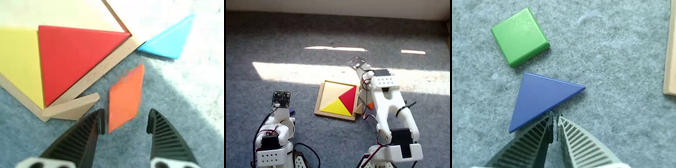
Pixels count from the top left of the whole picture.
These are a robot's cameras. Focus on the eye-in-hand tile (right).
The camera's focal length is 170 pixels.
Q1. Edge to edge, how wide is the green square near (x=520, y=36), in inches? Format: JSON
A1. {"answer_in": 1.4}

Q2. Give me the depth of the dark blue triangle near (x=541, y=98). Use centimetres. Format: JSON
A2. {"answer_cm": 12.7}

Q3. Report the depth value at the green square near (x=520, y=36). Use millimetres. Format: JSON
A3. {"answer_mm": 134}

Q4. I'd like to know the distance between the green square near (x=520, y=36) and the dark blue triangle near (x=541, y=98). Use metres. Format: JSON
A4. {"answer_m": 0.051}

